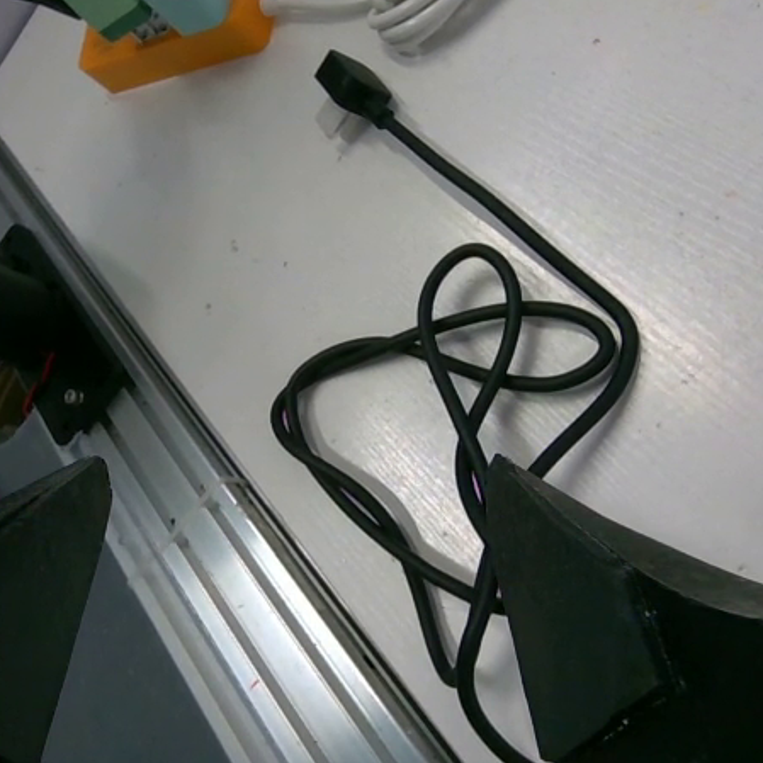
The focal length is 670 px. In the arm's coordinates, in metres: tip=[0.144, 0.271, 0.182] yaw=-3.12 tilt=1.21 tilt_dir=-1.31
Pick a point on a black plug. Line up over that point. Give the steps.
Black plug: pixel (356, 89)
Going straight down, the gripper lands at: (523, 524)
Offset right in the picture ~ -0.060 m
Offset up in the picture ~ 0.226 m
Picture right, in the arm's axes = (cos(yaw), sin(yaw)) = (cos(-3.12), sin(-3.12)) = (-1.000, -0.022)
Picture up, in the arm's axes = (-sin(yaw), cos(yaw)) = (0.022, -1.000)
Move = offset right * picture right + offset up * picture up = -0.060 * (-1.000, -0.022) + 0.226 * (0.022, -1.000) = (0.065, -0.225) m
Target = tip + move = (0.144, 0.271) + (0.065, -0.225) = (0.209, 0.046) m
Distance to move = sqrt(0.065**2 + (-0.225)**2) = 0.234 m
Already lined up (within 0.02 m)? 0.234 >= 0.02, so no
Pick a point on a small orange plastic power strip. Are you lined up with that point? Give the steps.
Small orange plastic power strip: pixel (128, 63)
Going straight down, the gripper lands at: (523, 524)
Offset right in the picture ~ -0.247 m
Offset up in the picture ~ 0.332 m
Picture right, in the arm's axes = (cos(yaw), sin(yaw)) = (cos(-3.12), sin(-3.12)) = (-1.000, -0.022)
Picture up, in the arm's axes = (-sin(yaw), cos(yaw)) = (0.022, -1.000)
Move = offset right * picture right + offset up * picture up = -0.247 * (-1.000, -0.022) + 0.332 * (0.022, -1.000) = (0.254, -0.327) m
Target = tip + move = (0.144, 0.271) + (0.254, -0.327) = (0.398, -0.056) m
Distance to move = sqrt(0.254**2 + (-0.327)**2) = 0.414 m
Lined up (within 0.02 m)? 0.414 >= 0.02, so no
